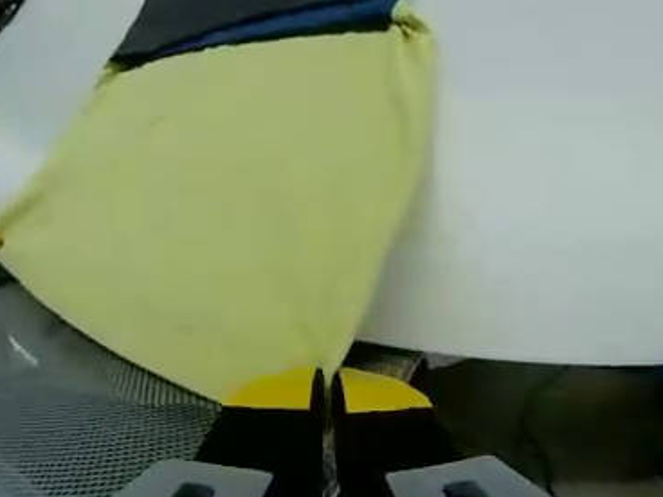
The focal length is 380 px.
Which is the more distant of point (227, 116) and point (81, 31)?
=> point (81, 31)
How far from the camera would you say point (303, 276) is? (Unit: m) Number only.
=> 0.167
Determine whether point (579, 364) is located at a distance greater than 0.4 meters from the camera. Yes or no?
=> No
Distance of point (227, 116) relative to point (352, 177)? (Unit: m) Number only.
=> 0.099
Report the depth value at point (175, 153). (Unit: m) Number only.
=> 0.227
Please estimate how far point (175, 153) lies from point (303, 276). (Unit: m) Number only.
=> 0.129
